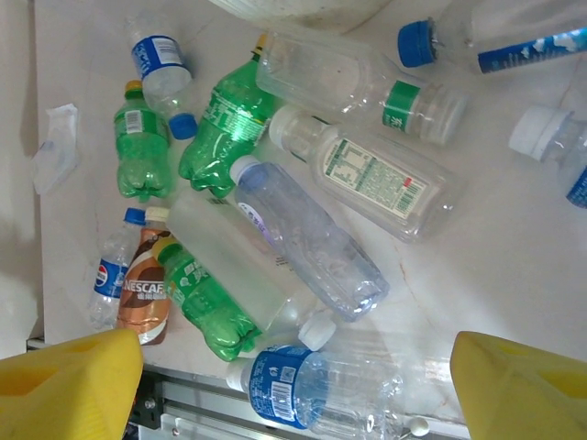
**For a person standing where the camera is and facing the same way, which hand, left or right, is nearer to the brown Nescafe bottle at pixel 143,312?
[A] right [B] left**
B

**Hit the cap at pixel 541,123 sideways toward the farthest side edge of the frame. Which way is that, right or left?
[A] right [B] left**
B

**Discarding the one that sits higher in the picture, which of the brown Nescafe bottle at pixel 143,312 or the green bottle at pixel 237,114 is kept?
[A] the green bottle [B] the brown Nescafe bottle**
B

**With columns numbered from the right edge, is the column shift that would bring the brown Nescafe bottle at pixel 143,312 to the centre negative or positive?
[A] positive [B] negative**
B

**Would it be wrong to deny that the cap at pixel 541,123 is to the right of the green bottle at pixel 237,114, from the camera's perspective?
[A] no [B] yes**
B

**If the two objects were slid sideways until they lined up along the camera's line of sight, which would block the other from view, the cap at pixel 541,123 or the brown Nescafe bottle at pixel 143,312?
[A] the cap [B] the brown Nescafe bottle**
A

